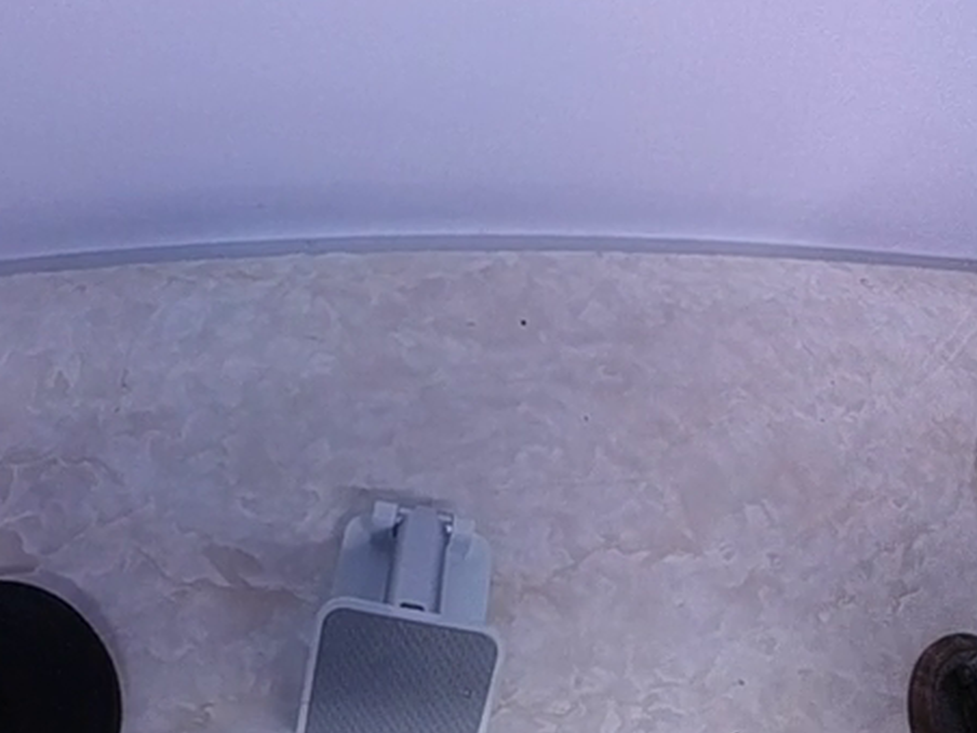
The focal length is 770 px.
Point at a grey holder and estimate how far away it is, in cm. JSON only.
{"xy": [405, 658], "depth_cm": 25.0}
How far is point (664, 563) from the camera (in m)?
0.346
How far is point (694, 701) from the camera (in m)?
0.304
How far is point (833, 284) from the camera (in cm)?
48.9
